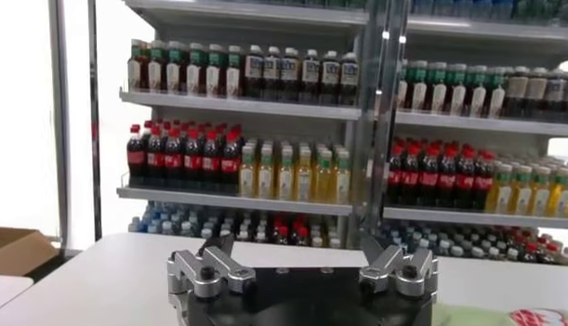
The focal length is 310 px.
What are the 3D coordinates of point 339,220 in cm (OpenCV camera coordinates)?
(24.3, 25.2, 134.3)

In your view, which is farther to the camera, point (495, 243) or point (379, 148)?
point (495, 243)

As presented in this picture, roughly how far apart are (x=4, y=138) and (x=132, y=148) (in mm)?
1262

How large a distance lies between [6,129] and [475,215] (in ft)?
8.06

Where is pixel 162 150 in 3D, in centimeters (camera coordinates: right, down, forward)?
(-45.4, -4.5, 113.3)

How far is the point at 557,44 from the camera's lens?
120.0 cm

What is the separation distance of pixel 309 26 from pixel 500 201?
1.00 m

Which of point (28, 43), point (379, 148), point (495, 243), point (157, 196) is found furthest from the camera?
point (28, 43)

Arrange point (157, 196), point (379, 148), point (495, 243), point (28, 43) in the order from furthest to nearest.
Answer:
1. point (28, 43)
2. point (495, 243)
3. point (157, 196)
4. point (379, 148)

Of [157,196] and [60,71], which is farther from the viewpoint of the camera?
[60,71]

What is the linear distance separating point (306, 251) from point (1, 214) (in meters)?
2.17

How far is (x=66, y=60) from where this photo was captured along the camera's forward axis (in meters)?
1.69

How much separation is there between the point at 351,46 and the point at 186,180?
890 millimetres

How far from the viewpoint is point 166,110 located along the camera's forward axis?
144.8 cm

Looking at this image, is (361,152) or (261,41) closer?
(361,152)

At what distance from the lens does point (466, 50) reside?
53.51 inches

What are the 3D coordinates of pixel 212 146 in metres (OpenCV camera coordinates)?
(-0.266, -0.062, 1.136)

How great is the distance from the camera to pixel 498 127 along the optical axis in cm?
112.3

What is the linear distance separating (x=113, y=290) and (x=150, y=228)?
2.583ft

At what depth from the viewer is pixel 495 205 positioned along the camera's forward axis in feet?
3.86

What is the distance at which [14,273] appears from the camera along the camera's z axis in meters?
1.53

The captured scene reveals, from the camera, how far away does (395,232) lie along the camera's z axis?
1.31 meters

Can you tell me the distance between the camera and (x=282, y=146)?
4.129 feet
